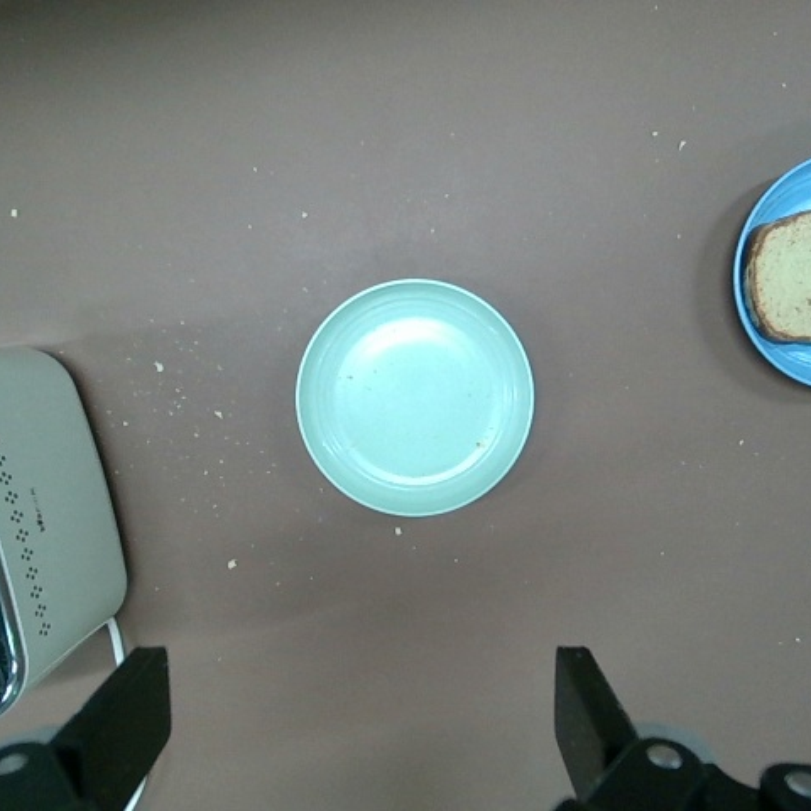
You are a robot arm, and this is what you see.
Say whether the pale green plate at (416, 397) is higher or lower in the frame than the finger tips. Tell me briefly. In the frame, the pale green plate at (416, 397) appears higher than the finger tips.
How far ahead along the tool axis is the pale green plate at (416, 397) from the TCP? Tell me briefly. About 39.9 cm along the axis.
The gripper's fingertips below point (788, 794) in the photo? No.
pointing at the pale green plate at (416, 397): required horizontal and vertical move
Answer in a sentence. Move the gripper 1.9 cm right and 4.0 cm up.
